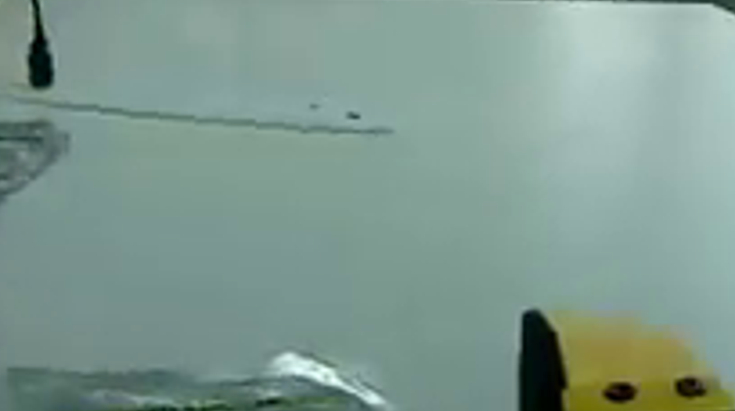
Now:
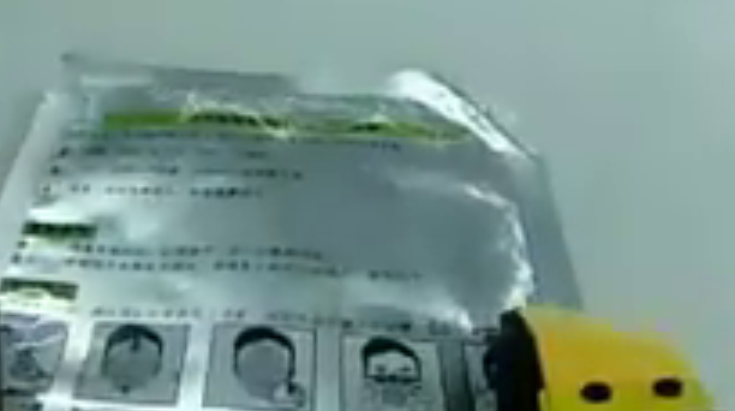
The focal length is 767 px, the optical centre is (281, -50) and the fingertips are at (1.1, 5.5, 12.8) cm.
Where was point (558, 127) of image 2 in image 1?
[415, 376]
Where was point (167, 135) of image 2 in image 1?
out of view
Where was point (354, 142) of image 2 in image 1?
out of view
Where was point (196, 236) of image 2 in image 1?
out of view
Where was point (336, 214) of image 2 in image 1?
out of view
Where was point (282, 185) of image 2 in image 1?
out of view
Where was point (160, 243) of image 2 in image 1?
out of view
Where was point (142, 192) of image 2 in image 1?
out of view
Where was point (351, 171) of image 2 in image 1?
out of view
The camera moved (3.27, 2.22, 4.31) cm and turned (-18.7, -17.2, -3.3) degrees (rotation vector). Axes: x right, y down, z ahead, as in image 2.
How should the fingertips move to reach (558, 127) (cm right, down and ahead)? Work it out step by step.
Match in image 1: (415, 376)
Lens distortion: too large to triangulate
Estimated depth ≈ 18.0 cm
Right of the camera ≈ 7.0 cm
Down from the camera ≈ 4.4 cm
Offset = (right, down, depth) - fingertips = (7.0, 4.4, 18.0) - (1.1, 5.5, 12.8) = (5.9, -1.1, 5.2) cm
Would closing now pinch that exact spot? no
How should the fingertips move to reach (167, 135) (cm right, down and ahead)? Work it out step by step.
Match in image 1: out of view, so can't triangulate
Estimated depth ≈ 16.8 cm
Right of the camera ≈ -2.6 cm
Down from the camera ≈ 4.2 cm
Offset = (right, down, depth) - fingertips = (-2.6, 4.2, 16.8) - (1.1, 5.5, 12.8) = (-3.7, -1.3, 4.0) cm
Would closing now pinch that exact spot? no
